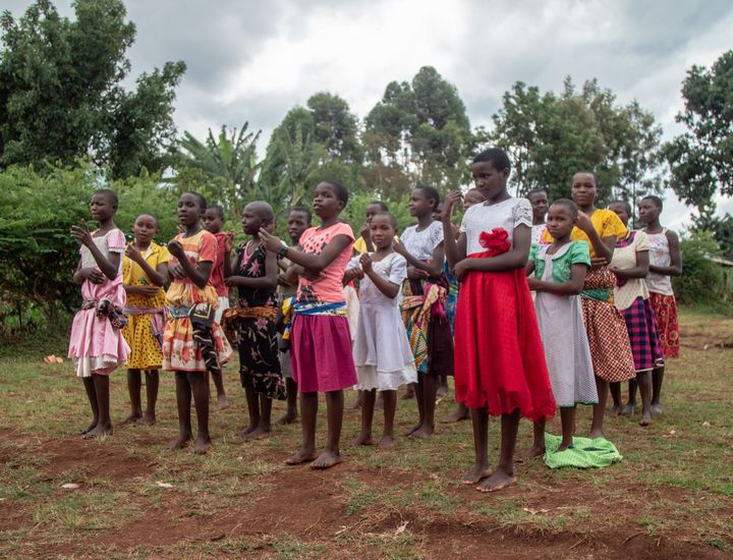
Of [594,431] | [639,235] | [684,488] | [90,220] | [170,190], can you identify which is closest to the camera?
[684,488]

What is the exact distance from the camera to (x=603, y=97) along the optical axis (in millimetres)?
36469

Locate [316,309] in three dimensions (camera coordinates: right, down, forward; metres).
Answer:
(-0.34, 0.19, 4.68)

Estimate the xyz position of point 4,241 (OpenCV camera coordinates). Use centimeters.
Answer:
(-480, -51, 932)

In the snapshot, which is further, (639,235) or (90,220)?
(90,220)

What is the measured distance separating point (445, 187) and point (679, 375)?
3221cm

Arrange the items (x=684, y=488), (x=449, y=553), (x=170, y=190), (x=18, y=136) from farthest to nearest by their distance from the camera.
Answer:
(x=18, y=136), (x=170, y=190), (x=684, y=488), (x=449, y=553)

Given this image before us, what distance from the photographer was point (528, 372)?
4.04 meters

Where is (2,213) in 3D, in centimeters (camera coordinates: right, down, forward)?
(-487, -89, 940)

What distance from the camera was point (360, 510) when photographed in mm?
3729

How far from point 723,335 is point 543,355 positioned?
11.5m

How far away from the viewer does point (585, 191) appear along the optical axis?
5129 millimetres

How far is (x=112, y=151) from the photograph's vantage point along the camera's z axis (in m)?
22.0

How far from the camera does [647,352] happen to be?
19.7ft

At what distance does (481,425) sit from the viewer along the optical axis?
414 cm

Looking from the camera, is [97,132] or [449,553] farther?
[97,132]

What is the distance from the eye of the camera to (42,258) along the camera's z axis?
998 centimetres

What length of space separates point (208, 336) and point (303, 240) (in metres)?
1.03

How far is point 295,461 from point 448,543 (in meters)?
1.64

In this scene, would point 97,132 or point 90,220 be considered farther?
point 97,132

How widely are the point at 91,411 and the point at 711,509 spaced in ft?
17.6

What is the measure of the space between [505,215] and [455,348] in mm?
825

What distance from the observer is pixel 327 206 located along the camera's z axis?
475 cm
